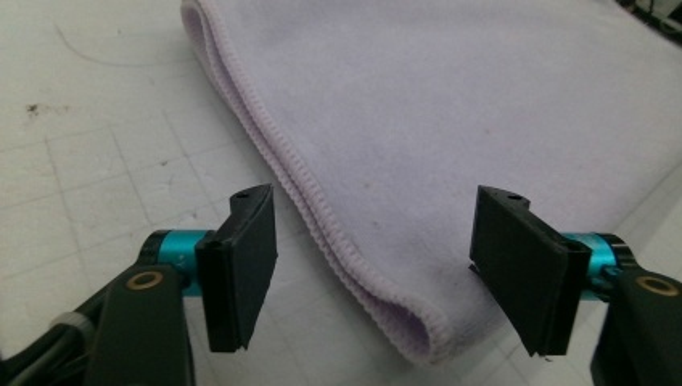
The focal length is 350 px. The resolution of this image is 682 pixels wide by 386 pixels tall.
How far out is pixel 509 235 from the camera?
0.082m

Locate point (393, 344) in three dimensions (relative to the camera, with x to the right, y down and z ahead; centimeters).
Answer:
(1.6, 4.6, 10.6)

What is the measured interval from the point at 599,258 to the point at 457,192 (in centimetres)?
6.2

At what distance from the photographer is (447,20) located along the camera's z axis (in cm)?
21.3

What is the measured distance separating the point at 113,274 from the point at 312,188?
0.208 feet

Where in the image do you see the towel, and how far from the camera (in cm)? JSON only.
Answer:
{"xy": [435, 121], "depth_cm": 16.0}

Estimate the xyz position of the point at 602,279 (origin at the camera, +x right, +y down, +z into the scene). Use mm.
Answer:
(53, 17, 70)

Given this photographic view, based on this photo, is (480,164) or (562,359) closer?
(562,359)

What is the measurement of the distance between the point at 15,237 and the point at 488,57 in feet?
0.735

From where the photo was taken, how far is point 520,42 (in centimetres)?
22.1

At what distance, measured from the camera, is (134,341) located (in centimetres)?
5.0

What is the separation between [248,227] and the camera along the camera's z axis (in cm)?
7.3

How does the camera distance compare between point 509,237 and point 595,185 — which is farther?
point 595,185

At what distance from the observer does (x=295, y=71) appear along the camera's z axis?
0.500 ft

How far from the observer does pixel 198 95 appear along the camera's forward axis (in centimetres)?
15.2

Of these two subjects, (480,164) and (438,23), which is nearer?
(480,164)

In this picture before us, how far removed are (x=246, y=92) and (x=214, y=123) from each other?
0.031 meters

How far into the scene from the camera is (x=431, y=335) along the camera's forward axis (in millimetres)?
80
